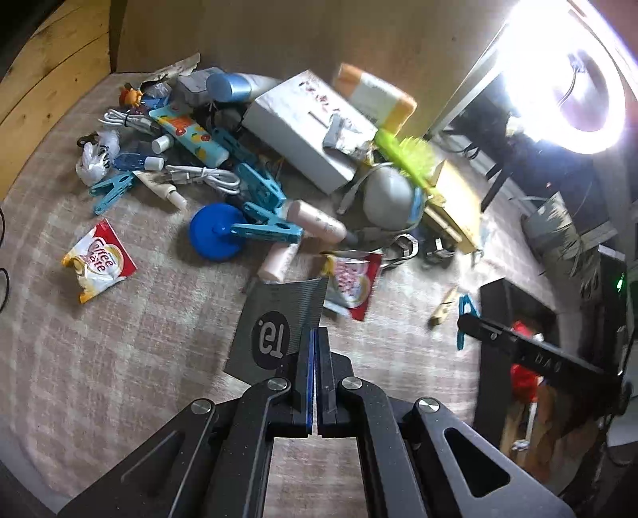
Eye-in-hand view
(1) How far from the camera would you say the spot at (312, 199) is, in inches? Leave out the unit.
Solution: 9.4
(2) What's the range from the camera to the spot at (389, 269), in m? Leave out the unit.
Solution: 0.244
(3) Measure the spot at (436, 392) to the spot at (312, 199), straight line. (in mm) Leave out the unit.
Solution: 243
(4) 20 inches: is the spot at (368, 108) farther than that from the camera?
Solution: No.
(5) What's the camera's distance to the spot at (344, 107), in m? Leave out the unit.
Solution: 0.241
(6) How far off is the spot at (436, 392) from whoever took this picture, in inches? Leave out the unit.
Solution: 8.5
